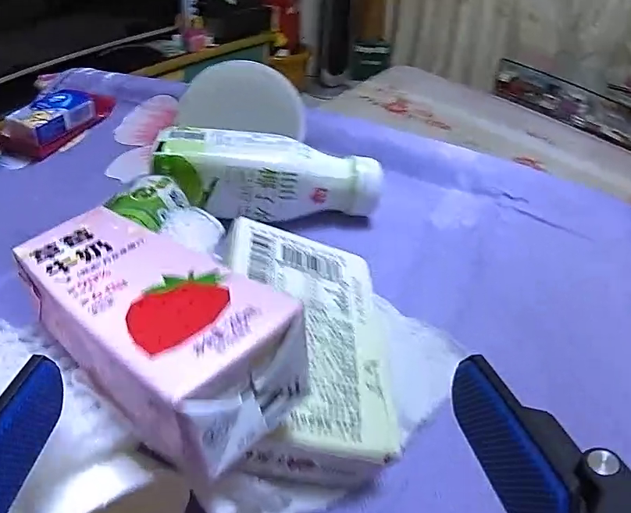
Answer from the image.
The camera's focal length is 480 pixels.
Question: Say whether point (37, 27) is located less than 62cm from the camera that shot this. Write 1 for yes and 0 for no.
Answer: 0

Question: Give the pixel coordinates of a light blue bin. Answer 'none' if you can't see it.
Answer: none

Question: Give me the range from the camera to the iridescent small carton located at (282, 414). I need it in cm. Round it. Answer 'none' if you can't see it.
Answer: none

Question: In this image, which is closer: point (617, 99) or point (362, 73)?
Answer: point (617, 99)

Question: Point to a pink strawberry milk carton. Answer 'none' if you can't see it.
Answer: (167, 327)

